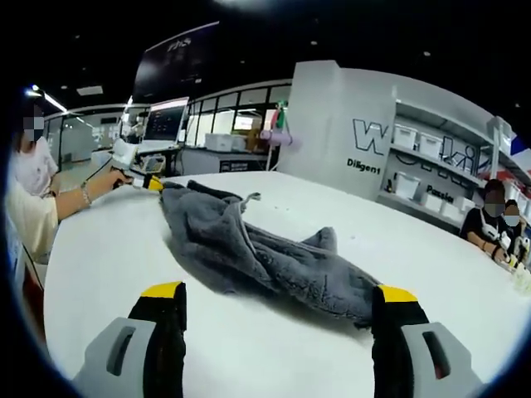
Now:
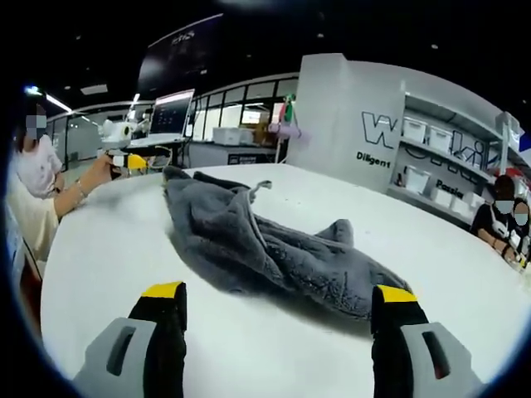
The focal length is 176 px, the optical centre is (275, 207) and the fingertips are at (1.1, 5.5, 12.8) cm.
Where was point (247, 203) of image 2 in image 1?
[238, 214]
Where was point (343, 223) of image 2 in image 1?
[328, 231]
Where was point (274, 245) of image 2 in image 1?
[262, 251]
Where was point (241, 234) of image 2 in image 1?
[233, 243]
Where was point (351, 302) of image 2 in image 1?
[330, 301]
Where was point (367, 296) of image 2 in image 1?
[346, 296]
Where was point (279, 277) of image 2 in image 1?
[266, 279]
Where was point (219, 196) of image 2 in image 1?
[213, 206]
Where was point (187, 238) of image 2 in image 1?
[184, 245]
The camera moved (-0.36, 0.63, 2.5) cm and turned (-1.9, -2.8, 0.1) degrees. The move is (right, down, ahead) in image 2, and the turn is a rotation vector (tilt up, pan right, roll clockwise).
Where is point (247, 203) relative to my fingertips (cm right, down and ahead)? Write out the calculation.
Match in image 1: (238, 214)
Lens distortion: small
With the camera's turn undone = (238, 214) rotated by (1.9, 2.8, -0.1) degrees = (247, 208)
Parallax in y = 208 - 203 = 5 px, too small to triangulate
Depth ~ 19.2 cm
Right of the camera = (x - centre x) * depth / focal length = (247 - 275) * 19.2 / 176 = -3.1 cm
Down from the camera = (y - centre y) * depth / focal length = (203 - 207) * 19.2 / 176 = -0.4 cm
Offset = (right, down, depth) - fingertips = (-3.1, -0.4, 19.2) - (1.1, 5.5, 12.8) = (-4.2, -5.9, 6.4) cm
Between the fingers? no
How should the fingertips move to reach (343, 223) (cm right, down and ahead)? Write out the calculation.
Match in image 1: (328, 231)
Lens distortion: small
With the camera's turn undone = (328, 231) rotated by (1.9, 2.8, -0.1) degrees = (337, 225)
Parallax in x = 337 - 343 = -6 px, too small to triangulate
Depth ~ 28.0 cm
Right of the camera ~ 11.5 cm
Down from the camera ~ 2.7 cm
Offset = (right, down, depth) - fingertips = (11.5, 2.7, 28.0) - (1.1, 5.5, 12.8) = (10.4, -2.8, 15.2) cm
Between the fingers? no
